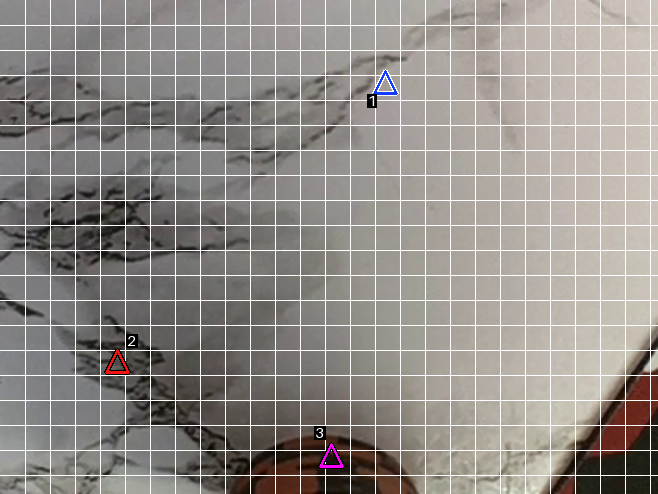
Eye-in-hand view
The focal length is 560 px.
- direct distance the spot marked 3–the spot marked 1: 6.6 cm
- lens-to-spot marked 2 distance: 10.1 cm
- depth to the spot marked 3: 9.6 cm
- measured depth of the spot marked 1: 9.2 cm
